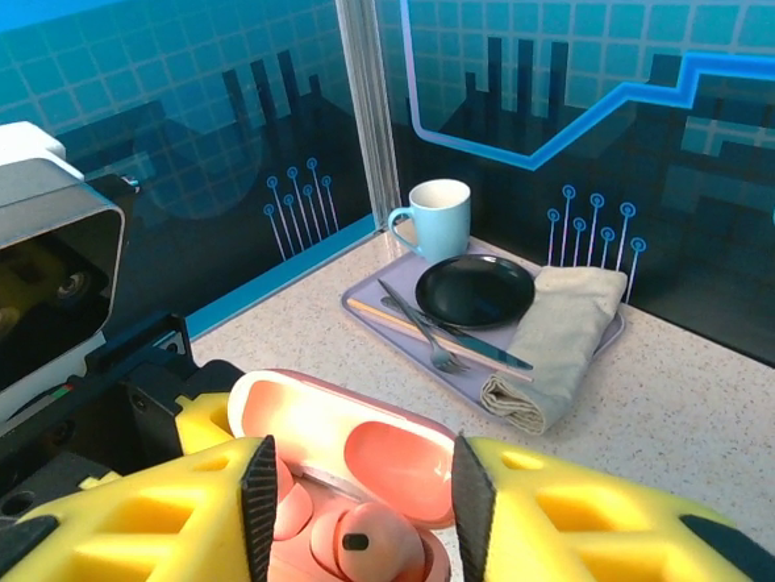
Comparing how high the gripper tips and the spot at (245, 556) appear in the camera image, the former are higher.
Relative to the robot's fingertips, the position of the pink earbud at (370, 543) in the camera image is lower.
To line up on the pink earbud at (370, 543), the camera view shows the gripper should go down.
